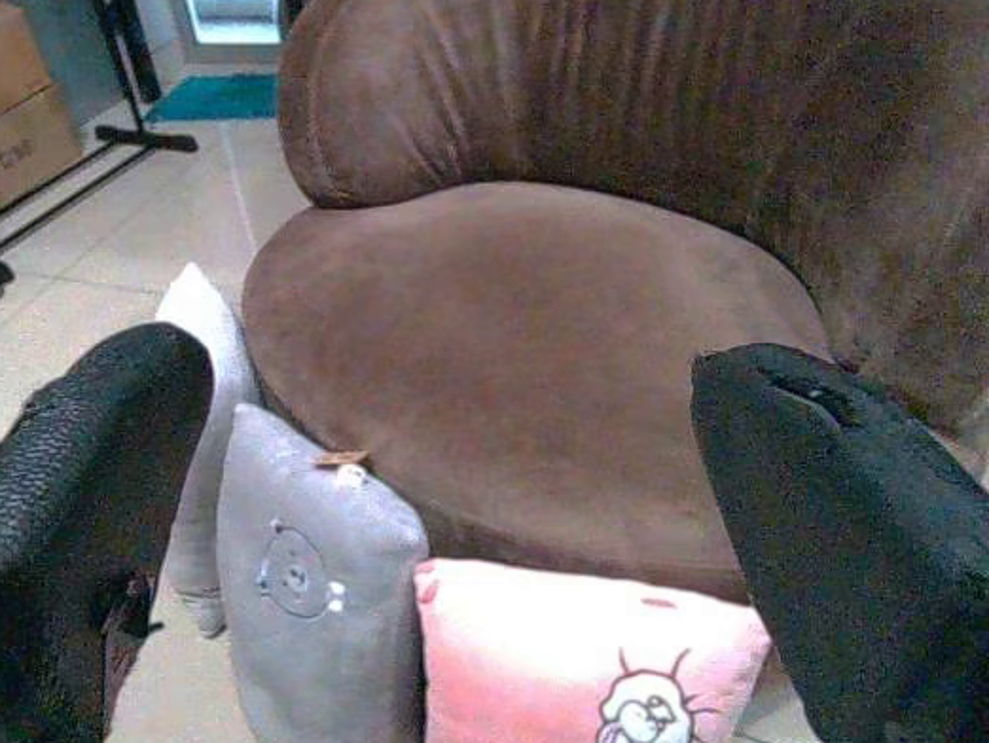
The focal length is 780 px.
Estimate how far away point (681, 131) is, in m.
0.90
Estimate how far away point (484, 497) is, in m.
0.65
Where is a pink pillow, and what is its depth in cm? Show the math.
Location: (592, 694)
Endpoints: (424, 660), (759, 678)
Apparent span = sqrt((759 - 424)^2 + (678 - 660)^2) = 335 px
Actual span: about 25.2 cm
Depth = focal length * actual span / apparent span = 780 * 25.2 / 335 = 58.7 cm
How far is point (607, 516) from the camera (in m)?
0.62
